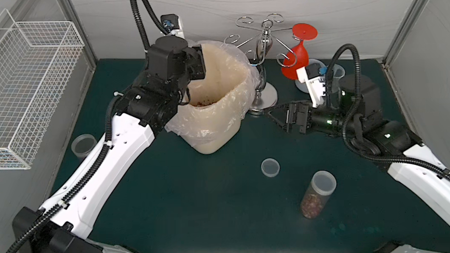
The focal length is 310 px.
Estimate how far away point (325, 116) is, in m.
0.625
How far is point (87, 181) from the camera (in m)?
0.434
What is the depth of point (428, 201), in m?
0.487
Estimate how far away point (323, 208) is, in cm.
82.4
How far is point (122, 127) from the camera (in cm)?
48.8
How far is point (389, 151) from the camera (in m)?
0.513
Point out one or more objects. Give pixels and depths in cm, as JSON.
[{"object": "jar with flowers right side", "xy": [323, 183], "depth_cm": 74.1}, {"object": "clear plastic jar lid", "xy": [270, 167], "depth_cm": 94.7}]
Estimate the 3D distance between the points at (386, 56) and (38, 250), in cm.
127.0
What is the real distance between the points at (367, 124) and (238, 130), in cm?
50.8
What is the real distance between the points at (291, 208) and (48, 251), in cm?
61.6
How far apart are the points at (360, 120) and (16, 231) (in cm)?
55.2
